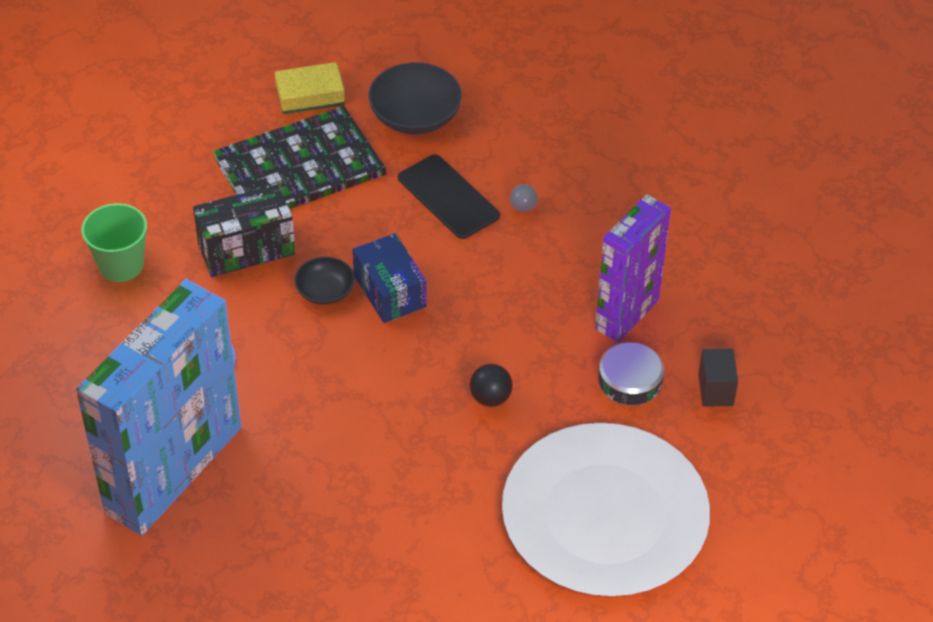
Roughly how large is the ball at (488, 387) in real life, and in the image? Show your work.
Actual span ≈ 5.4 cm
Endpoints: (476, 400), (505, 370)
Span in pixels = √((505 − 476)² + (400 − 370)²) = 42 px
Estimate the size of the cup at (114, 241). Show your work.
Actual span ≈ 10.6 cm
Endpoints: (114, 204), (114, 281)
Span in pixels = 281 − 204 = 77 px
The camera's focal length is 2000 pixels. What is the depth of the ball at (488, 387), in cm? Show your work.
Depth = focal length × actual span / span in pixels = 2000 × 5.4 / 42 = 257.1 cm
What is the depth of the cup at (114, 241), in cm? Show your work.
Depth = focal length × actual span / span in pixels = 2000 × 10.6 / 77 = 275.3 cm
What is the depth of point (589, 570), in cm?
245.5
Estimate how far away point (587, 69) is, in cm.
303.8
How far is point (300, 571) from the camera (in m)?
2.461
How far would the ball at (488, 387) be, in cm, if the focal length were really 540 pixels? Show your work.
Depth = focal length × actual span / span in pixels = 540 × 5.4 / 42 = 69.4 cm
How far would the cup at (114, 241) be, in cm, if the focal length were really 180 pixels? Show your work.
Depth = focal length × actual span / span in pixels = 180 × 10.6 / 77 = 24.8 cm
